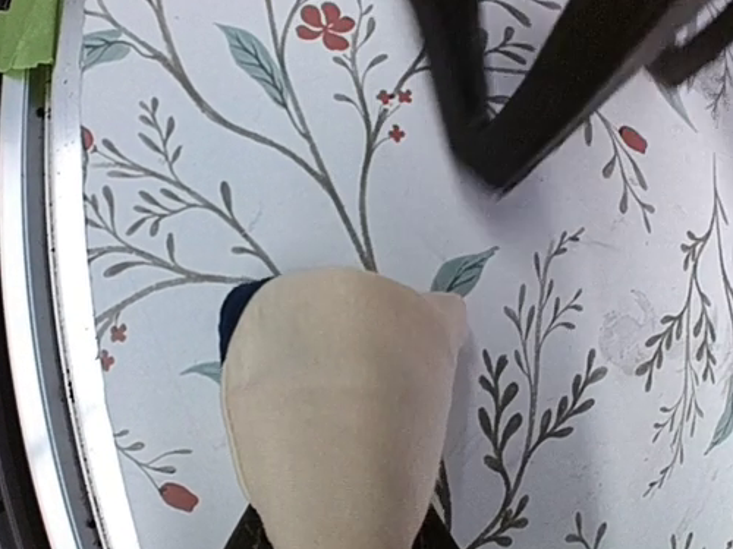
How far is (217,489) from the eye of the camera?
0.323 ft

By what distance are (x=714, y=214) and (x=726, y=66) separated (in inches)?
2.79

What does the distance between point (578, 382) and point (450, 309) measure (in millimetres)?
41

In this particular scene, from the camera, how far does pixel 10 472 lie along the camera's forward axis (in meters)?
0.105

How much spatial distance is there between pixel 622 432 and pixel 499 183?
3.20 inches

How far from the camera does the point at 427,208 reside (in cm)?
11.7

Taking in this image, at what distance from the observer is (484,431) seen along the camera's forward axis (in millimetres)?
112

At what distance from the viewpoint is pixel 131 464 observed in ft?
0.313

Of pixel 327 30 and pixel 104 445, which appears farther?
pixel 327 30

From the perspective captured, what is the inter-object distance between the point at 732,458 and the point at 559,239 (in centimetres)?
9.8

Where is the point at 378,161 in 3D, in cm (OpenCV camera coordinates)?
(0.3, -2.7, 11.6)

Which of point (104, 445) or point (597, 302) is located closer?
point (104, 445)

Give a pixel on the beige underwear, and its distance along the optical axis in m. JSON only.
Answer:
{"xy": [339, 417], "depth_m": 0.082}

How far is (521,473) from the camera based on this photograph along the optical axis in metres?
0.112

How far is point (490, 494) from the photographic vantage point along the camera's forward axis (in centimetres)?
11.0

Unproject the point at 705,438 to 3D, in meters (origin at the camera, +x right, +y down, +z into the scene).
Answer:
(0.105, 0.051, 0.124)

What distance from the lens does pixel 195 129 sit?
0.109 metres
